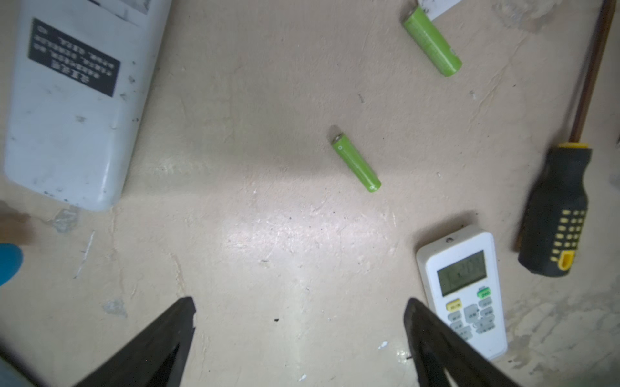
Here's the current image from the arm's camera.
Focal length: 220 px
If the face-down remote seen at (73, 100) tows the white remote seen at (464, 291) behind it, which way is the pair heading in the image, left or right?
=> left
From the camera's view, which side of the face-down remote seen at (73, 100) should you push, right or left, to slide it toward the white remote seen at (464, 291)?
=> left
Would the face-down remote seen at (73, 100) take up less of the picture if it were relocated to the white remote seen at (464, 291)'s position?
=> yes
